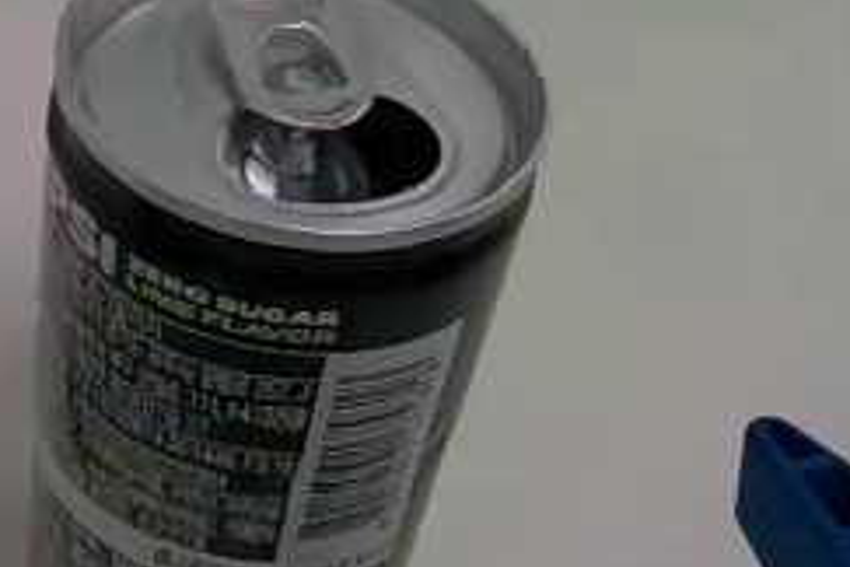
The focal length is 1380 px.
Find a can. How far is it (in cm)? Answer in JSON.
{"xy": [267, 362], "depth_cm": 13.5}
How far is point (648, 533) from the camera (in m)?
0.226
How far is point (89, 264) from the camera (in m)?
0.140
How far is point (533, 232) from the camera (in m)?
0.287
